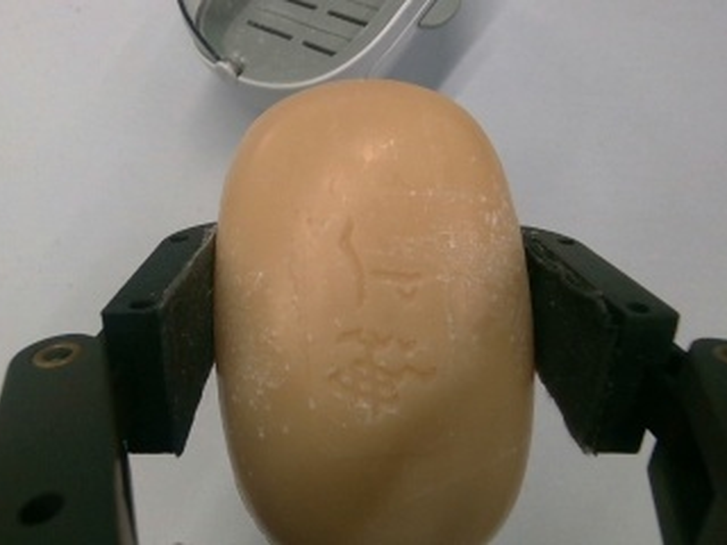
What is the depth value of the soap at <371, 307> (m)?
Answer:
0.079
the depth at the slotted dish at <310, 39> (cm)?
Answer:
18.6
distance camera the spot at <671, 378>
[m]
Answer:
0.075
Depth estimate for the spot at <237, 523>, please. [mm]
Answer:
185
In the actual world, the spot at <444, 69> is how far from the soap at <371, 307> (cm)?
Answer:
17.8
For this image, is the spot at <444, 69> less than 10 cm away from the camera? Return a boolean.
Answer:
False
